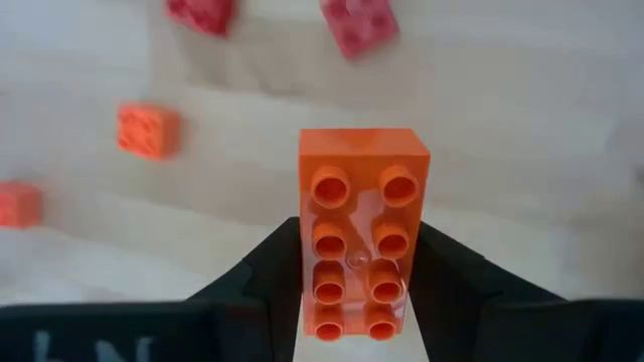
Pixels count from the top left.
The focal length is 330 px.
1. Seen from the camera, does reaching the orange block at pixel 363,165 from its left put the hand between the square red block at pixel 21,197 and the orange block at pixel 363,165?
Yes
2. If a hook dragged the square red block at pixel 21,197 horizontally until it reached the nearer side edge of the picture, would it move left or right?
Left
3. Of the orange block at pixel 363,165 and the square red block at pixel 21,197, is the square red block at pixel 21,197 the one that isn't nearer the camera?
Yes
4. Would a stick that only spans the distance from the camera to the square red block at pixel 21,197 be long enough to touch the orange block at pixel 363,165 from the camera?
Yes
